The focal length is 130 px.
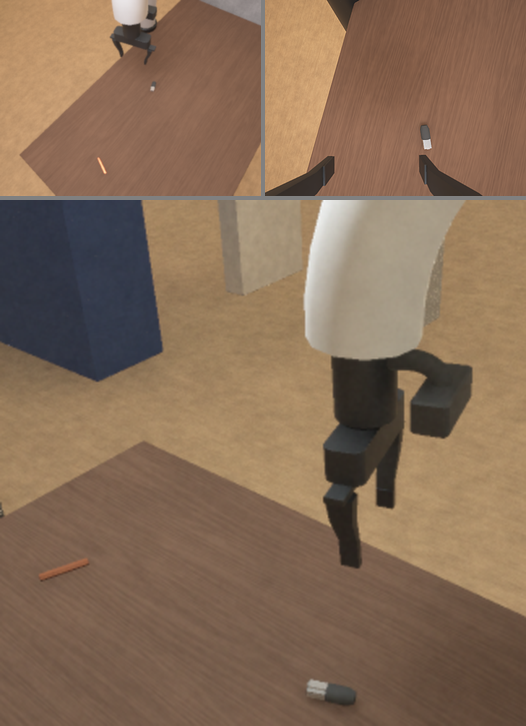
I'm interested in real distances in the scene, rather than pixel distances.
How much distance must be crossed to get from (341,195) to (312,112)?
37.56 inches

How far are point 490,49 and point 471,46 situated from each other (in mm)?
35

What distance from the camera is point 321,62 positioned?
1015 mm

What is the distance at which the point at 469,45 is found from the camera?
0.778ft

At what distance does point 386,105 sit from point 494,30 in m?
0.23

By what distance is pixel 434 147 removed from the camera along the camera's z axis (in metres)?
0.23

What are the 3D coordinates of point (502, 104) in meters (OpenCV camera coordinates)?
(0.179, 0.011, 0.236)

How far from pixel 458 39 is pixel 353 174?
0.29 meters

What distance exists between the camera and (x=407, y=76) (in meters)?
0.23

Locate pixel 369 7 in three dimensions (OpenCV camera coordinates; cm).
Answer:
(-4.6, -15.7, 23.1)

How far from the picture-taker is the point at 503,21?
0.792 feet

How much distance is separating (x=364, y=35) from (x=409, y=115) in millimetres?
157

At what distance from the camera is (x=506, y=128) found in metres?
0.23

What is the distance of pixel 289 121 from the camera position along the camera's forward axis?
38.90 inches

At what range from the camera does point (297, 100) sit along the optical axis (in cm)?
99.6

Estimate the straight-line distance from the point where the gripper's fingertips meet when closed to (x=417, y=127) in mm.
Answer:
126

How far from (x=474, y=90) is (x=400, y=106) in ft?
0.42

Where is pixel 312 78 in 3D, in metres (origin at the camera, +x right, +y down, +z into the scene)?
(-0.641, -0.145, 1.007)

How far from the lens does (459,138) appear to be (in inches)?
9.08
